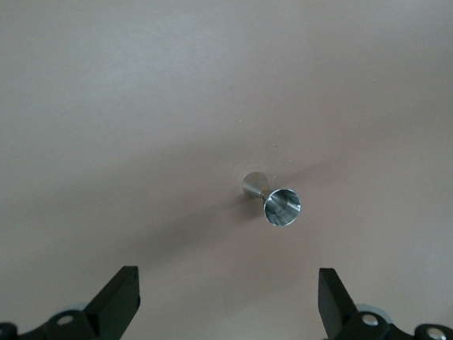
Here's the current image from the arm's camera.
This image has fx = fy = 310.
Question for the scene: gripper goes 21 inches ahead in its facing direction — is the jigger @ column 274, row 200 still beyond it? (yes/no)
Answer: no
Which way to the jigger @ column 274, row 200 from the tool tip, left or right?
Answer: right
